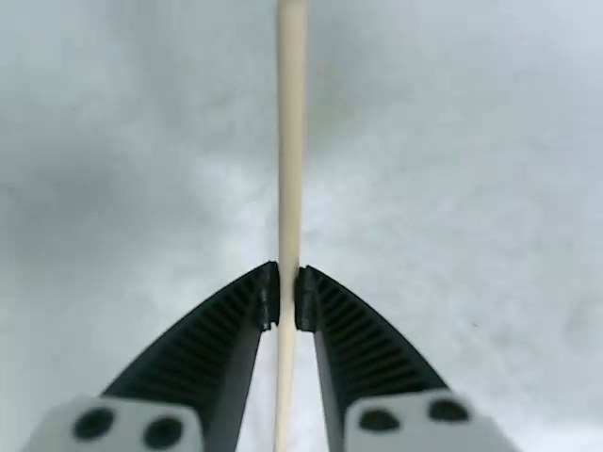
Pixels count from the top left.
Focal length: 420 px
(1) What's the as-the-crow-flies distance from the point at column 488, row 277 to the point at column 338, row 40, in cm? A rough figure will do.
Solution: 10 cm
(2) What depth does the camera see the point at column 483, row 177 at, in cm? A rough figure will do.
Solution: 15 cm
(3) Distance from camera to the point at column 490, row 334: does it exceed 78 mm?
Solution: yep
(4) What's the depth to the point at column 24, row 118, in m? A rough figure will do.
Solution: 0.14 m
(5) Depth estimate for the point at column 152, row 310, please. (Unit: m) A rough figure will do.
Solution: 0.16 m
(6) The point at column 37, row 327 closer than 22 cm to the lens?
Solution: yep
